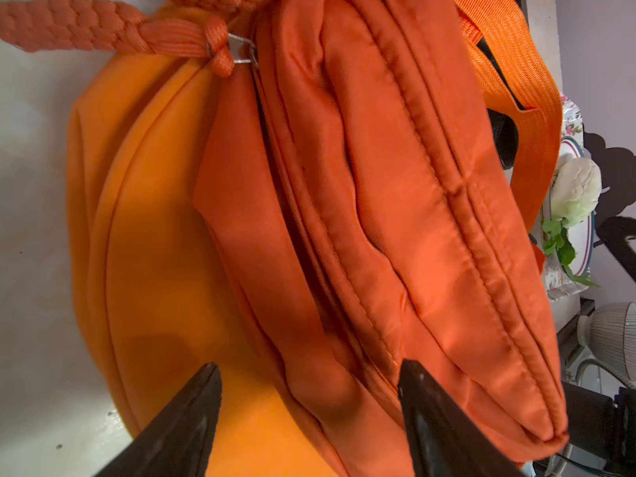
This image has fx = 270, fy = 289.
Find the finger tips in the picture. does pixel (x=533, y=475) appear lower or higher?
lower
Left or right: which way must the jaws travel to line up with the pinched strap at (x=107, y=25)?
left
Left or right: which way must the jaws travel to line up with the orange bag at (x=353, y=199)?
right
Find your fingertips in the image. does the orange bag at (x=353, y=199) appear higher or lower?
higher
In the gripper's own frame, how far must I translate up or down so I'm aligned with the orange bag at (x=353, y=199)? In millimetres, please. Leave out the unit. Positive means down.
-53
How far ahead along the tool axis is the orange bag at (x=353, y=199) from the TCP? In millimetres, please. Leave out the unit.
28
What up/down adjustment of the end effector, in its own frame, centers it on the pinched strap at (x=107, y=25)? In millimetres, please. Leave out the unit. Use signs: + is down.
-105
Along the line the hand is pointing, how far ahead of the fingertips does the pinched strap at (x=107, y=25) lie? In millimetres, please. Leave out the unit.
47
